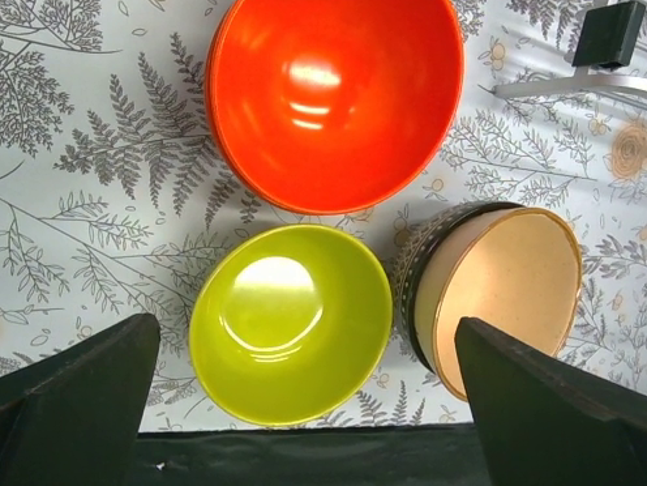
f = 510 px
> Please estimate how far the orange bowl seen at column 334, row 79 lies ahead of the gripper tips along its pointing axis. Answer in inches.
around 6 in
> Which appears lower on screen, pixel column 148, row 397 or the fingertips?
pixel column 148, row 397
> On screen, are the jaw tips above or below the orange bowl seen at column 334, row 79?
below
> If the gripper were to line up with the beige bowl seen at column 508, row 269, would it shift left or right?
right
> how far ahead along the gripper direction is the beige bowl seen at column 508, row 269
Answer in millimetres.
around 127 mm
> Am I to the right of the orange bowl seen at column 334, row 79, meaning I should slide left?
nope
